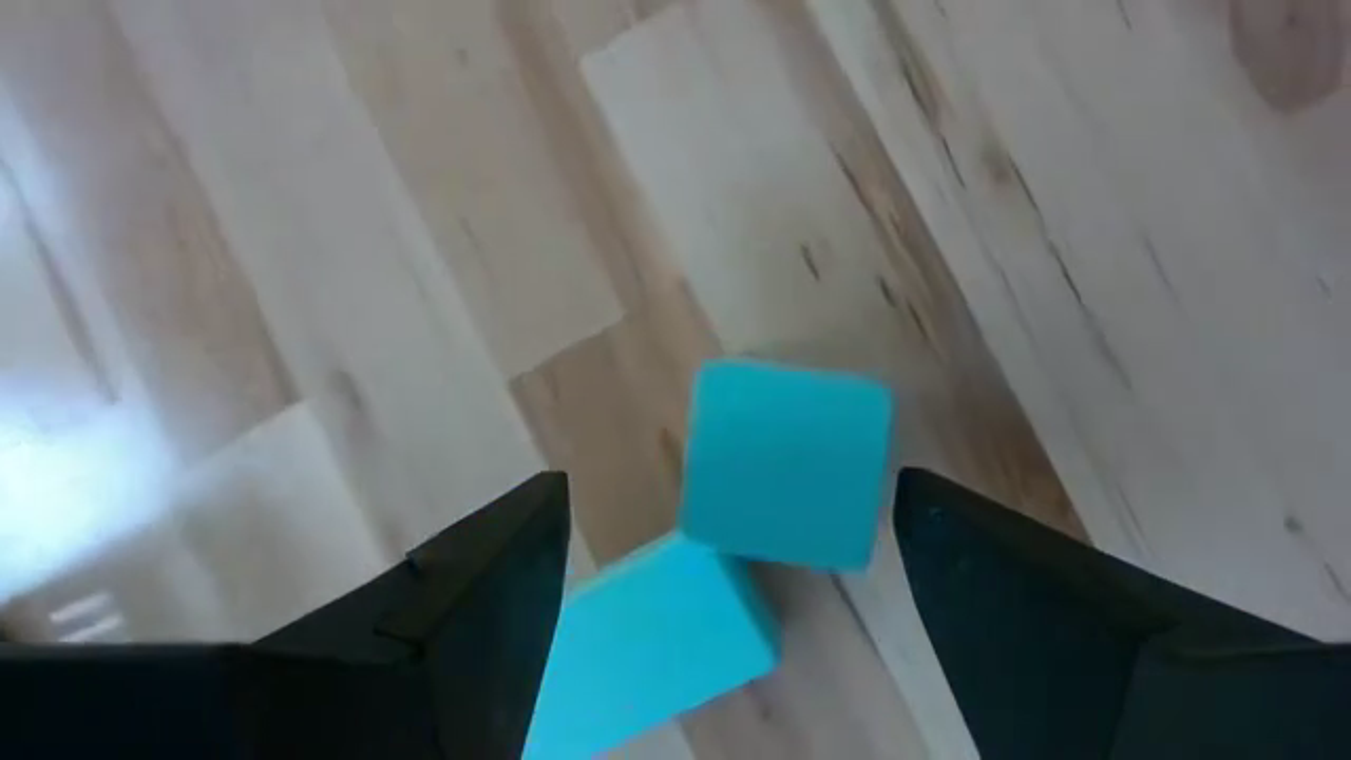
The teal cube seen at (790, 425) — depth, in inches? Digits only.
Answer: 4
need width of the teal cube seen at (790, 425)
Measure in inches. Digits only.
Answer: 1
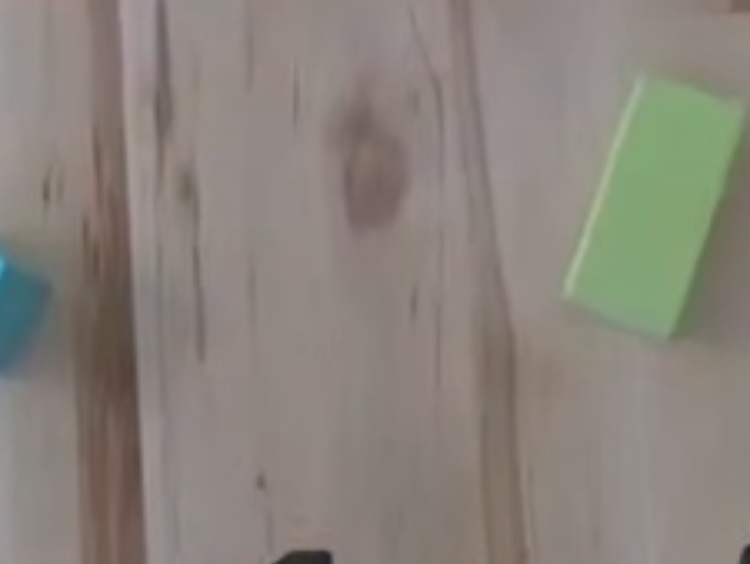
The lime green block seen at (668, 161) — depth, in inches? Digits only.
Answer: 11
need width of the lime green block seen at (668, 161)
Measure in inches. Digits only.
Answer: 1
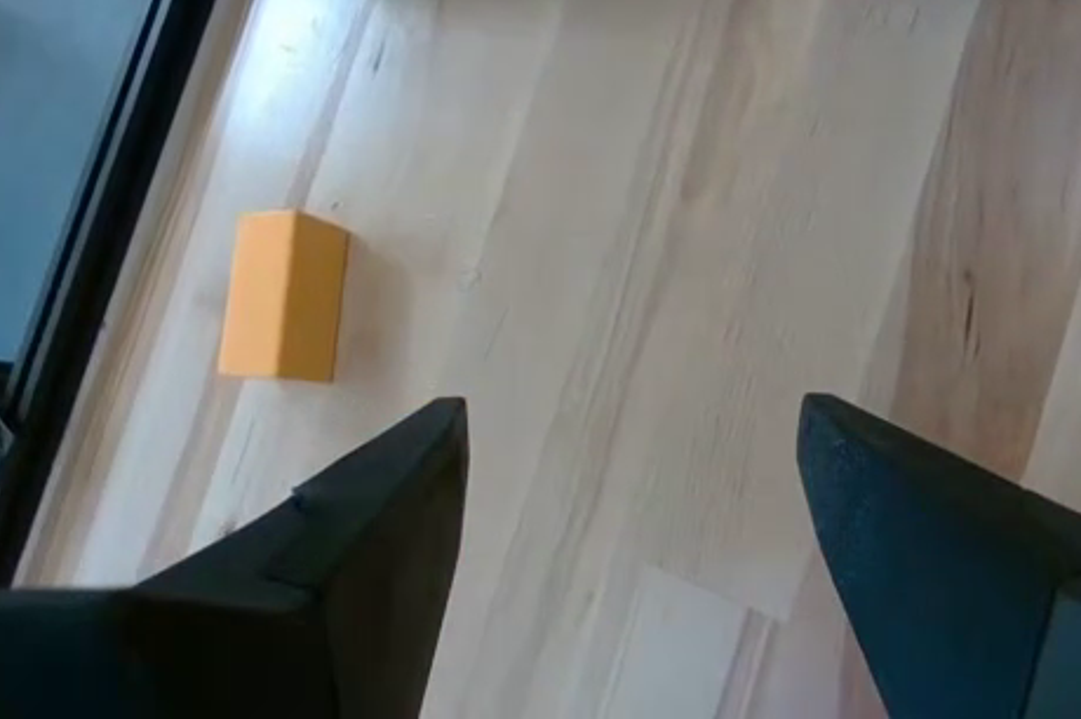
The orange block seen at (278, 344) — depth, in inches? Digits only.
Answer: 11
